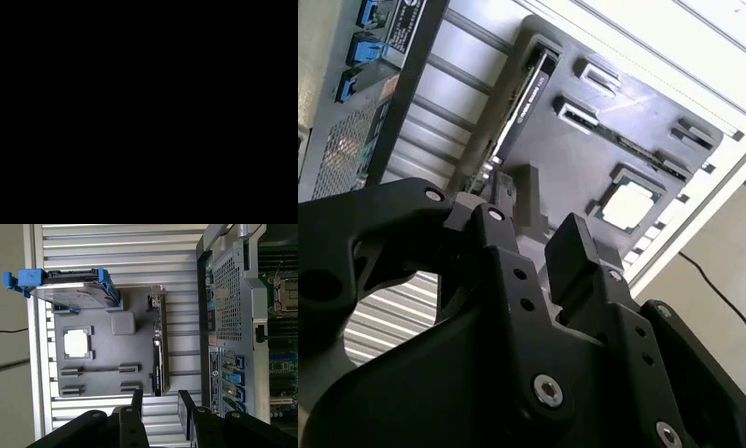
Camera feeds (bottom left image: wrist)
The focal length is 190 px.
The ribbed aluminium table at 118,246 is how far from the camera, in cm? 37.6 cm.
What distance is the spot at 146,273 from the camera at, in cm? 37.7 cm.
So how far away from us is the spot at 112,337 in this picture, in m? 0.370 m.
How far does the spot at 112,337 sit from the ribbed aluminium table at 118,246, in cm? 17.7 cm.
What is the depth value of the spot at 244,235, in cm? 21.5 cm.
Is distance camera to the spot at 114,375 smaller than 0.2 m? Nope.
